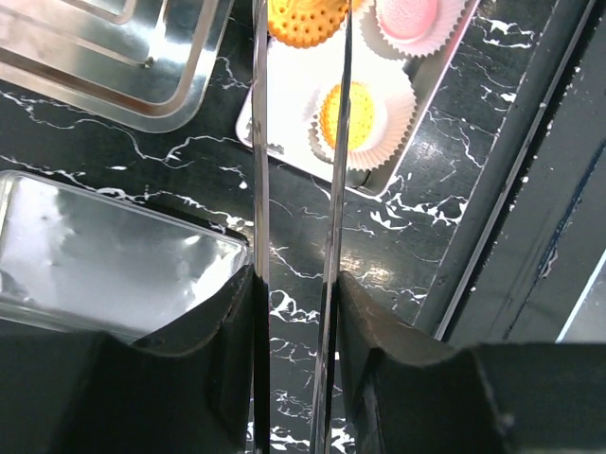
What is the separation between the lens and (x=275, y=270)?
32.3 cm

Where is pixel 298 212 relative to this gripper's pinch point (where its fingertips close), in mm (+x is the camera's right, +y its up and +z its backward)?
(-3, 35, -163)

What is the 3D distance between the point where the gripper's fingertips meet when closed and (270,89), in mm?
177

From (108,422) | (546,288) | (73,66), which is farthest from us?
(546,288)

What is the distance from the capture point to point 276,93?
274 millimetres

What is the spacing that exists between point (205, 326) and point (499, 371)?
0.067 metres

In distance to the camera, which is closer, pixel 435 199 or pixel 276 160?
pixel 276 160

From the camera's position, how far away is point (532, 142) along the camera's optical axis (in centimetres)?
33.2

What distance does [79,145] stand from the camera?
0.896 feet

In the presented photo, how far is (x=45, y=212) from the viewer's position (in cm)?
28.0

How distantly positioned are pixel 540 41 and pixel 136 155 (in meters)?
0.343

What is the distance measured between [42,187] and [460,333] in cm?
39.2

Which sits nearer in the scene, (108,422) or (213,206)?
(108,422)

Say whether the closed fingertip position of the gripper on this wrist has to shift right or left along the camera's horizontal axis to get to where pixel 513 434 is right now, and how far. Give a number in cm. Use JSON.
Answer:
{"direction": "right", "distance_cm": 2.1}

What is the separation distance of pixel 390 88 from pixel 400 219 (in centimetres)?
11.2

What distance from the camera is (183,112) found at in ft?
0.881

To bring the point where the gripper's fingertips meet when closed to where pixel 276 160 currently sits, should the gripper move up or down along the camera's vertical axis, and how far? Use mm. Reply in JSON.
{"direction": "up", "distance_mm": 76}

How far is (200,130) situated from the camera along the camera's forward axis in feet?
0.931

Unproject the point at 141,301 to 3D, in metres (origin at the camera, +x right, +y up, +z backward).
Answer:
(-0.137, -0.060, -0.310)

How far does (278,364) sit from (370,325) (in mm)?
283

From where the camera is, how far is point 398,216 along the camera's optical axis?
328 mm

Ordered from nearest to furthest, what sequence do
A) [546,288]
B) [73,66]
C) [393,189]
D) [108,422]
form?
[108,422]
[73,66]
[393,189]
[546,288]

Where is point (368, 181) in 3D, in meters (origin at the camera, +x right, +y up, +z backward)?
(0.055, 0.042, -0.313)

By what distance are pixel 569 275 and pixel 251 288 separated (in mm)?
377

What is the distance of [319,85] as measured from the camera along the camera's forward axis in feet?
0.895

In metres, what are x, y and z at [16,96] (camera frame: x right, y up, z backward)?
(-0.204, 0.095, -0.259)

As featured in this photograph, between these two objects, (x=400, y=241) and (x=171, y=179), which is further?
(x=400, y=241)
